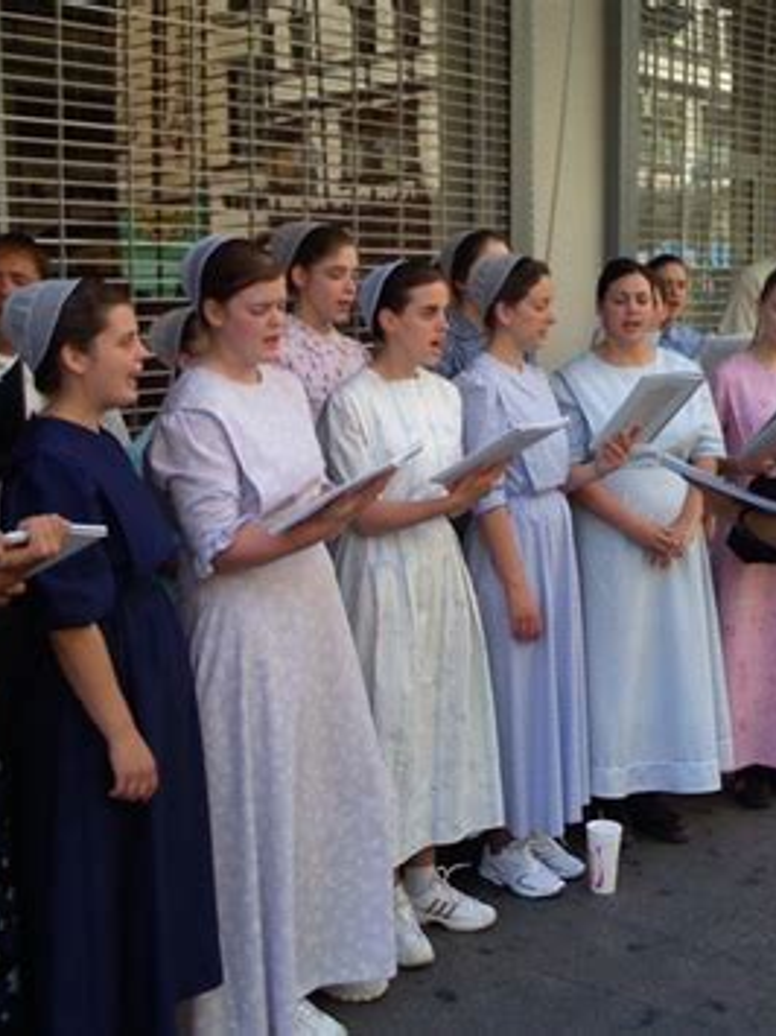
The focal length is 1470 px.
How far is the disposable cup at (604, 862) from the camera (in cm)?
395.1
